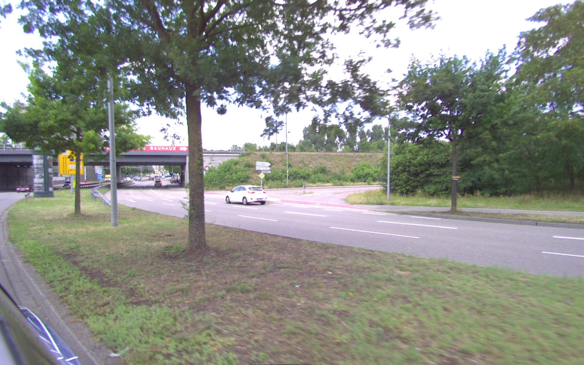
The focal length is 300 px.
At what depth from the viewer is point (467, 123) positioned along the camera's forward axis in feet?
45.5

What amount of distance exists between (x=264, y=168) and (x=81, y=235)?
151 ft

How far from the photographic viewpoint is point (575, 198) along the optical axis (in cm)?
1896

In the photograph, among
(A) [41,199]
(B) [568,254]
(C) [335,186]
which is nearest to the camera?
(B) [568,254]

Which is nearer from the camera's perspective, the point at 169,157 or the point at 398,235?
the point at 398,235

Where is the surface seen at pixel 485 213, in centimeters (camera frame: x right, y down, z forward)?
(1071, 166, 1644)

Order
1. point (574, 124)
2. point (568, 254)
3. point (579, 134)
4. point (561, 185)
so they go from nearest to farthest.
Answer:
point (568, 254)
point (574, 124)
point (579, 134)
point (561, 185)

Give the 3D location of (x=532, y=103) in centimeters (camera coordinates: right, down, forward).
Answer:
(1070, -330, 1325)

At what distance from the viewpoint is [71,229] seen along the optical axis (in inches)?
395

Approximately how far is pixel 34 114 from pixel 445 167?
27968mm

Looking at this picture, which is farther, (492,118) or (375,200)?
(375,200)

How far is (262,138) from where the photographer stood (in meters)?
3.74

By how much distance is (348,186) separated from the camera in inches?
2035

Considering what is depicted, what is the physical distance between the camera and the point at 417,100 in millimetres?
4218

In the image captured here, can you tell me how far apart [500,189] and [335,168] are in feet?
123

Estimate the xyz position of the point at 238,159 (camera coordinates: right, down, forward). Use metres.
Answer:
(-9.51, -4.14, 59.43)

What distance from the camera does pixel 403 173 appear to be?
27.7 m

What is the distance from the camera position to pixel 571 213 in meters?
15.1

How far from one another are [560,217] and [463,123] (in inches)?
227

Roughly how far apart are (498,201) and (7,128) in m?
27.1

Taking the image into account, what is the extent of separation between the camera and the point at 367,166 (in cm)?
6076

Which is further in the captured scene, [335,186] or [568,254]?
[335,186]

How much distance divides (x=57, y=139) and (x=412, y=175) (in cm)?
2637
